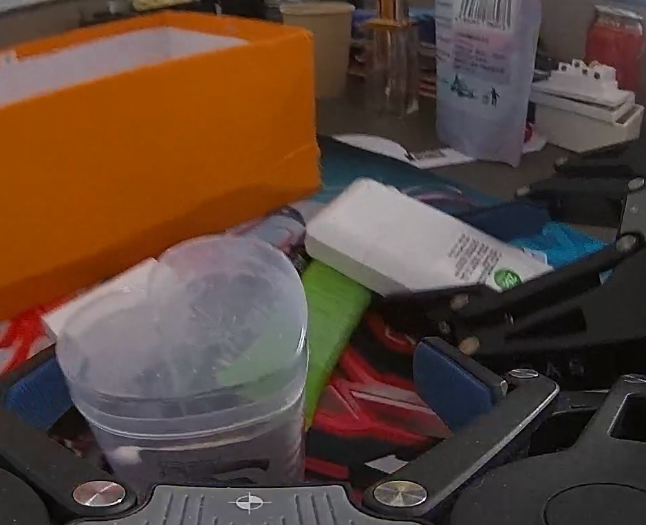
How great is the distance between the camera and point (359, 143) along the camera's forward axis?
40.3 centimetres

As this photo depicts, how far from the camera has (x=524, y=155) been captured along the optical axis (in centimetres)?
38.5

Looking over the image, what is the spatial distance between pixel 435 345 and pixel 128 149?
0.176 meters

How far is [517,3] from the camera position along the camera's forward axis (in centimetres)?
30.0

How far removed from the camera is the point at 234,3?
518 millimetres

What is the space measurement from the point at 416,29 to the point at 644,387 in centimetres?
41.1

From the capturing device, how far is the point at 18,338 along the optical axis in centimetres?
21.0

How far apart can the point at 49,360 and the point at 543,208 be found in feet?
0.651

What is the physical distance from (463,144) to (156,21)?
0.278 m

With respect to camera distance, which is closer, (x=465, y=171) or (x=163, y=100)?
(x=163, y=100)

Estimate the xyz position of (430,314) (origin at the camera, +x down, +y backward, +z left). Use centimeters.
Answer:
(2.0, -19.4, -4.1)

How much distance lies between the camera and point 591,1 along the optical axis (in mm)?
451

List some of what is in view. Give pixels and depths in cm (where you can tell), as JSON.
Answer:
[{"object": "clear plastic jar", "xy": [186, 357]}, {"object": "orange box", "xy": [58, 185], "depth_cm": 21.2}]

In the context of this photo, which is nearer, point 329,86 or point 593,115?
point 593,115

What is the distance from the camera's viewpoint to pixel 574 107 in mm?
373

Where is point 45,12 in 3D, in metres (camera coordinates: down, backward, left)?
(-0.270, -0.450, 0.296)

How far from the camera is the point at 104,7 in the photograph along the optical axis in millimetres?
491

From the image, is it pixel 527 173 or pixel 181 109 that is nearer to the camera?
pixel 181 109
